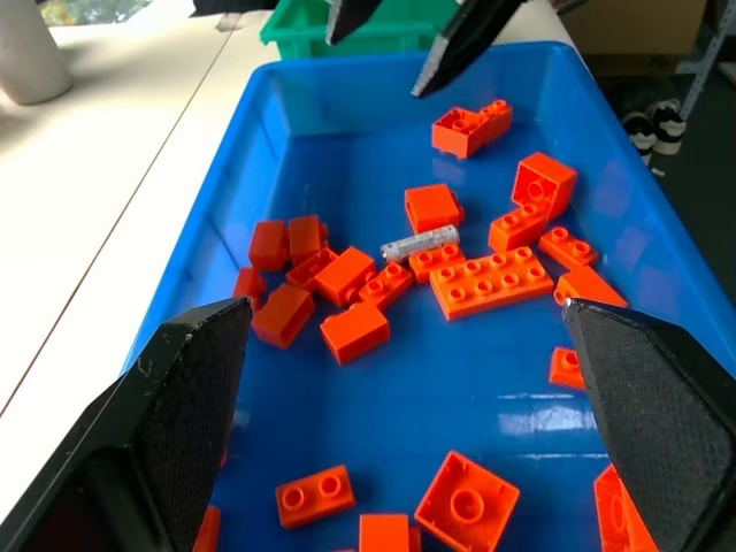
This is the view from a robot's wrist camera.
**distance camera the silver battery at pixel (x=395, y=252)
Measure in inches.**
10.0 in.

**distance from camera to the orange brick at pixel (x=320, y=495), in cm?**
Its depth is about 17.8 cm.

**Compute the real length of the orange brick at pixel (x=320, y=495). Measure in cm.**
I'd say 2.9 cm.

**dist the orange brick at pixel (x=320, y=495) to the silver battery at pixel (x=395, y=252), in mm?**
Estimated: 131 mm.

